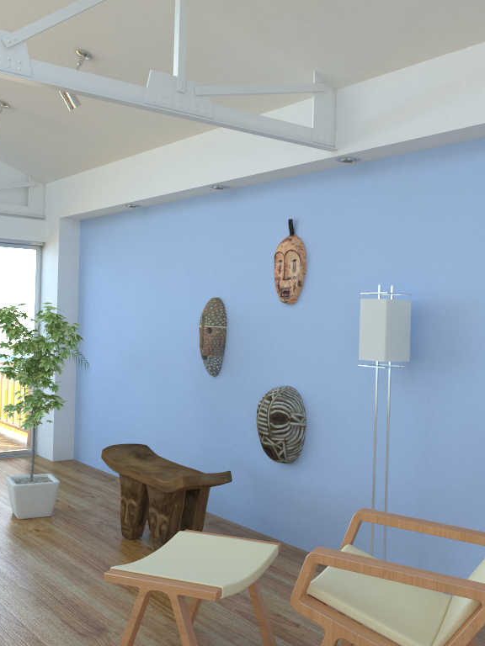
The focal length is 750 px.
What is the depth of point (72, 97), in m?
4.347
